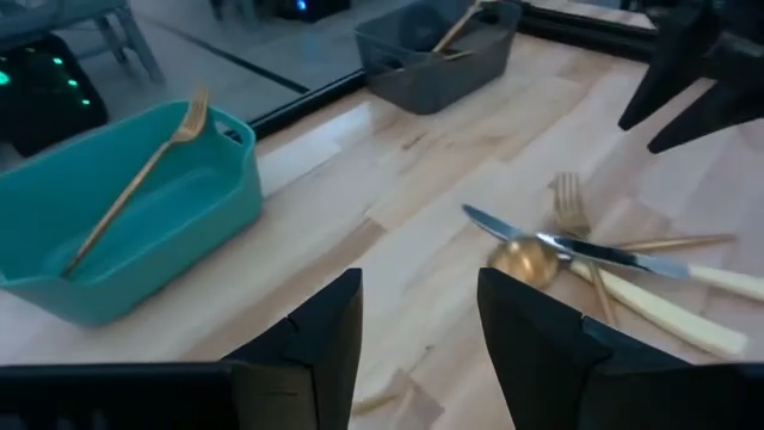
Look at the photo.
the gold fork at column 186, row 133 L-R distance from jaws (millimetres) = 201 to the left
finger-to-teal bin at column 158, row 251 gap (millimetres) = 260
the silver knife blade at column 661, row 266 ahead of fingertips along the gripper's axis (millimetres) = 166
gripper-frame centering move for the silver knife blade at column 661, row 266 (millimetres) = 199 to the right; 79 down
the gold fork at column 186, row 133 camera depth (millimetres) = 366
